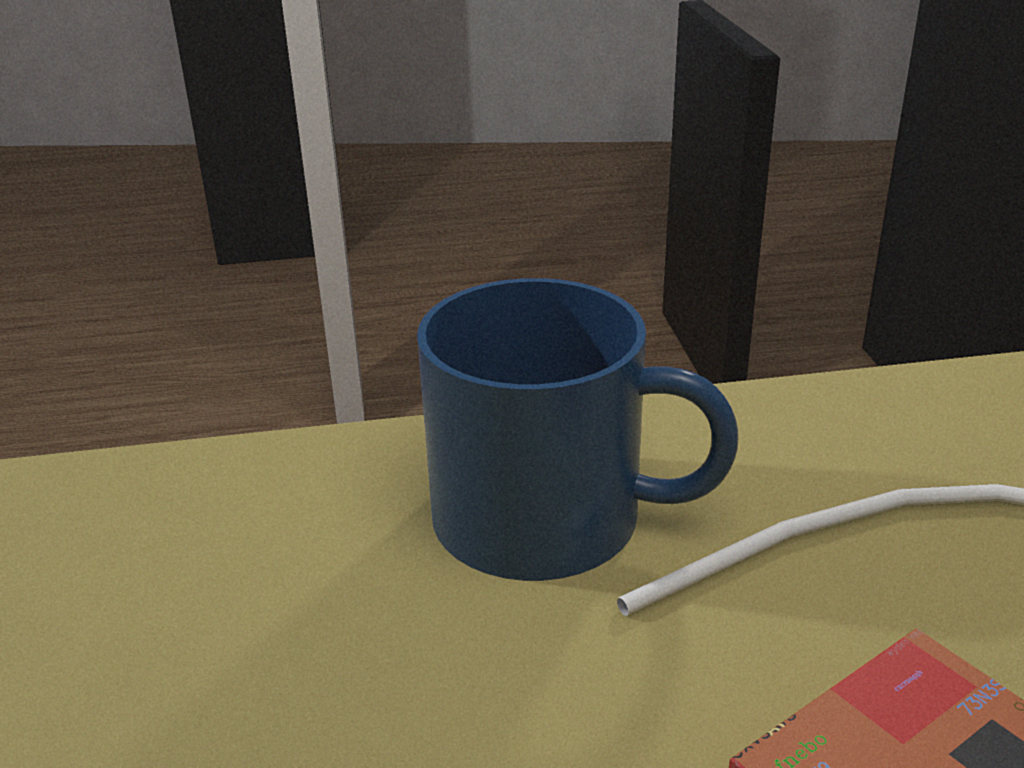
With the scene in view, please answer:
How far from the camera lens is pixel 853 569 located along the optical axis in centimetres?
41.2

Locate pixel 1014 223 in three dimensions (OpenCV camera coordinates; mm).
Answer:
(840, -268, 1822)

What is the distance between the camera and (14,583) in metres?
0.417

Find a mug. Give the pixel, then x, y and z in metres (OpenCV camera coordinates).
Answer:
(550, 442), at (0.013, 0.020, 0.378)

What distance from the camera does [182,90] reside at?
2995 millimetres

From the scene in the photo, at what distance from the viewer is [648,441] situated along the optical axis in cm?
48.7

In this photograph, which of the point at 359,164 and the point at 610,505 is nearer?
the point at 610,505

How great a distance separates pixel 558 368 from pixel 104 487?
20.1 cm

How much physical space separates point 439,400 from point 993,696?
0.200 meters

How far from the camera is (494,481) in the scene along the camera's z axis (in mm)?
390

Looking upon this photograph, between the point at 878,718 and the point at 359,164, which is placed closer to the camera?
the point at 878,718

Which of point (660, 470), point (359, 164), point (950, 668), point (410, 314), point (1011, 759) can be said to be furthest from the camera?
point (359, 164)

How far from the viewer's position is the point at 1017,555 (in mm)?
417

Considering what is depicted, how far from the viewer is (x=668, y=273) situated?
2.076 meters

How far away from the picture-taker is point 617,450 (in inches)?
15.57

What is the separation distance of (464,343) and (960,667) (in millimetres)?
214

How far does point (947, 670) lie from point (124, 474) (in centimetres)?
33.8

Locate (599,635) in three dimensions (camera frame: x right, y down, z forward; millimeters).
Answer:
(31, 89, 386)
